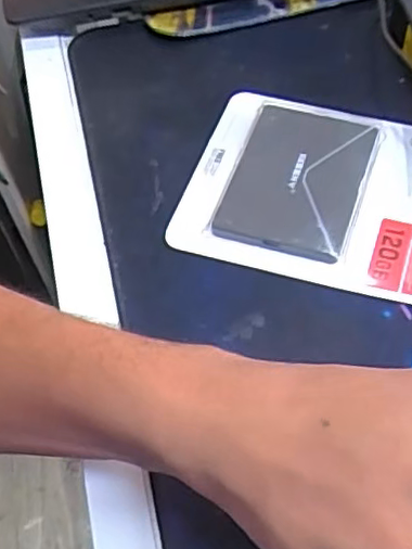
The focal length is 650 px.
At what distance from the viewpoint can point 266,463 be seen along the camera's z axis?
6.96 inches

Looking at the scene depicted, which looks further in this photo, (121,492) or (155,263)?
(155,263)

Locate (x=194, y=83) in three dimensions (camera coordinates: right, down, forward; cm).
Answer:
(-0.6, -11.9, 43.2)

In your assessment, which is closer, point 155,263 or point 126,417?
point 126,417

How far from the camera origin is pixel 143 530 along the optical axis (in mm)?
267

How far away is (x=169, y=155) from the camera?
39.4 cm

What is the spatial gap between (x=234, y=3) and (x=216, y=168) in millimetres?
149

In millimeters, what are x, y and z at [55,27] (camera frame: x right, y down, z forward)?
(-99, -162, 467)

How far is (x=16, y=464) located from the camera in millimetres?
1401

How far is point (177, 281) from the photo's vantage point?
0.347m

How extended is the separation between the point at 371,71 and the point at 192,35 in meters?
0.120

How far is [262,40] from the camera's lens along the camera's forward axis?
1.505 ft

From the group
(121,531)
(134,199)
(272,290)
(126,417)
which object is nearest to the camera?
(126,417)

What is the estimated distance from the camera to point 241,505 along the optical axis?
7.29 inches

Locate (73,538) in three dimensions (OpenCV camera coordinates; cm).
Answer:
(-27.6, 54.8, 132.0)

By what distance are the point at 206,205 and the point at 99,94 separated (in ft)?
0.383

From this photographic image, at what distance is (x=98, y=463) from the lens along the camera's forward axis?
0.287 m

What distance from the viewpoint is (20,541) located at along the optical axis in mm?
1327

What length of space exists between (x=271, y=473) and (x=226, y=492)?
0.019 metres

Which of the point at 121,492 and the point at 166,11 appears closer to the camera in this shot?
the point at 121,492

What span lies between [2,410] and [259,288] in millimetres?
146

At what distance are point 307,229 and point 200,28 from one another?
18.2 cm

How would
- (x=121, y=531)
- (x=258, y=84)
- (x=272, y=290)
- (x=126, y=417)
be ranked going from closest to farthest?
(x=126, y=417) < (x=121, y=531) < (x=272, y=290) < (x=258, y=84)
